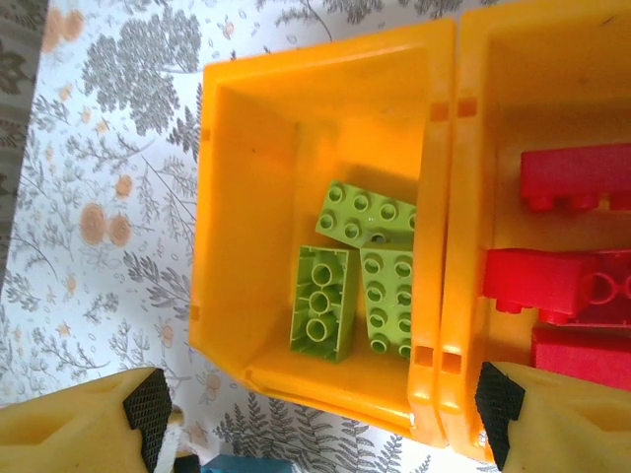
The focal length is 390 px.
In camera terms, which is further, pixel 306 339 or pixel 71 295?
pixel 71 295

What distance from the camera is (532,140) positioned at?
189 millimetres

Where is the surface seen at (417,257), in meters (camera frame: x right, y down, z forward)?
(0.036, 0.008, 0.141)

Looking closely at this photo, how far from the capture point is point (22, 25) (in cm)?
44.3

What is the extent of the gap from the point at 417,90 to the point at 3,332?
20.18 inches

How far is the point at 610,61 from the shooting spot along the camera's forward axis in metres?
0.142

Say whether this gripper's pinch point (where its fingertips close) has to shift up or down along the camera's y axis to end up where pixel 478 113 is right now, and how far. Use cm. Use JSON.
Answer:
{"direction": "up", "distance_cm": 7.7}

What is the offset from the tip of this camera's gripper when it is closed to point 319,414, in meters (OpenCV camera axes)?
(0.000, 0.078, 0.152)

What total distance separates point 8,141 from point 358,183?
463 mm

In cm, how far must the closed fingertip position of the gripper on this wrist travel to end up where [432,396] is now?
6.3

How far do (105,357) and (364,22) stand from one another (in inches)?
13.67

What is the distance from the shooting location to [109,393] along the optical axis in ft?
0.247

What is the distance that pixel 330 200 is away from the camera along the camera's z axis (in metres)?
0.218

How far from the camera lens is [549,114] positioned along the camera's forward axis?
0.609 ft

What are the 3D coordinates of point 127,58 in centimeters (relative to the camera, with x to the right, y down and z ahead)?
(-17.1, -15.9, 34.2)

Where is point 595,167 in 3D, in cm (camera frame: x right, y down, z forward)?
(11.0, -2.8, 15.1)

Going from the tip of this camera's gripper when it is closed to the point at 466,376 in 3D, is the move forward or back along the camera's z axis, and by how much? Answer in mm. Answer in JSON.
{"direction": "forward", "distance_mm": 39}

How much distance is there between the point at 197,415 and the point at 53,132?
32.2 centimetres

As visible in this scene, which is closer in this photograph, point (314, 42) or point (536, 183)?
point (536, 183)

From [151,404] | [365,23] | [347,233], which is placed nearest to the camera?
[151,404]

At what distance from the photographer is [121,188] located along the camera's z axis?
342 mm

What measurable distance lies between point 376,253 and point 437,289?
0.058 m

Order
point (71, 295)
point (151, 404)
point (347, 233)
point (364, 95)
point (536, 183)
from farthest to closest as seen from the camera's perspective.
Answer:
point (71, 295)
point (347, 233)
point (364, 95)
point (536, 183)
point (151, 404)

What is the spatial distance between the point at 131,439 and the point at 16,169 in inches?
20.89

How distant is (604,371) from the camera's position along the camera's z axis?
0.486 feet

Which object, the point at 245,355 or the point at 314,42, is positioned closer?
the point at 245,355

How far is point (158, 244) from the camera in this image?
318mm
